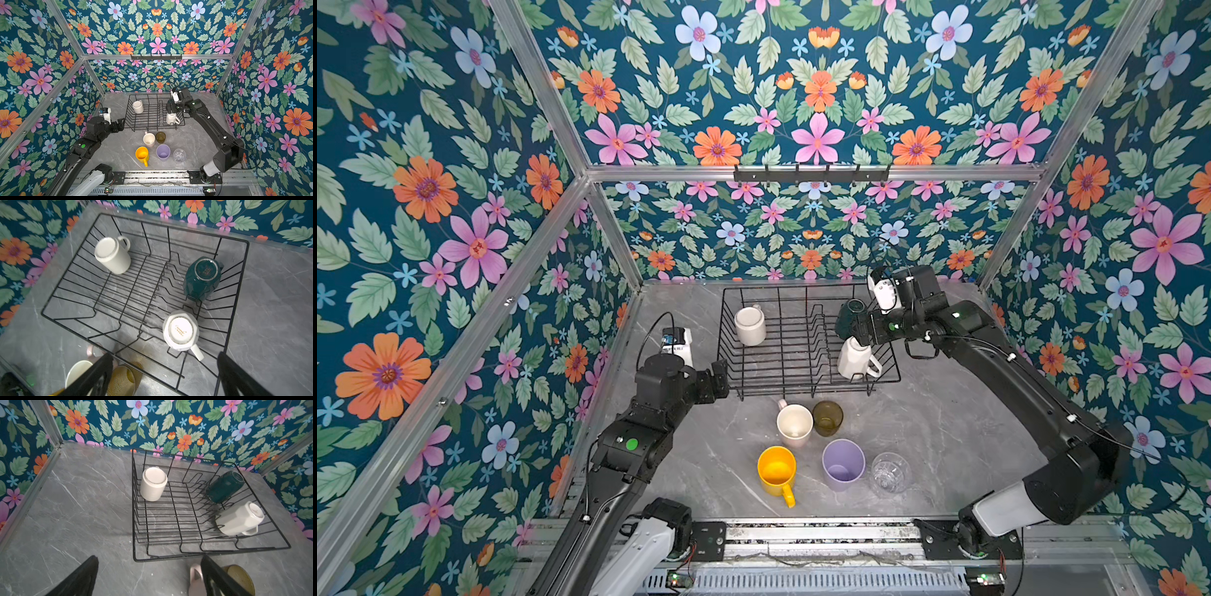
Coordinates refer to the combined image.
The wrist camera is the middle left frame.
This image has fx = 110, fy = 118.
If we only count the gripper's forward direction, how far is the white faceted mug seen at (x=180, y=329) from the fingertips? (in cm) about 9.3 centimeters
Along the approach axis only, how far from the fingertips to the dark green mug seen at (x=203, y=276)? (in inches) about 6.0 inches
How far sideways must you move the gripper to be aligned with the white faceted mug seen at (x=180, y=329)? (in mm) 34 millimeters to the right
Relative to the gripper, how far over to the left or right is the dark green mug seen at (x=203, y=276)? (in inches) 3.2 inches to the right
